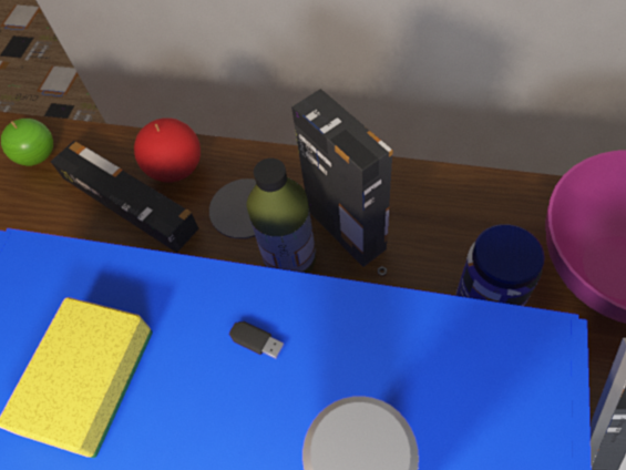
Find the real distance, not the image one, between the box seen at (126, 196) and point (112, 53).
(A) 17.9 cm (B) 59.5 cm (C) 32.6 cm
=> B
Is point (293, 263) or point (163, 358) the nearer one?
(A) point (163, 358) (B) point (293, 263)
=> A
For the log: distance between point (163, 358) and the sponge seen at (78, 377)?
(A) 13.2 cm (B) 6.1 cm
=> B
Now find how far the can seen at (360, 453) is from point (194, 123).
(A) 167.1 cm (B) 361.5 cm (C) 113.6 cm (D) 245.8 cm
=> C
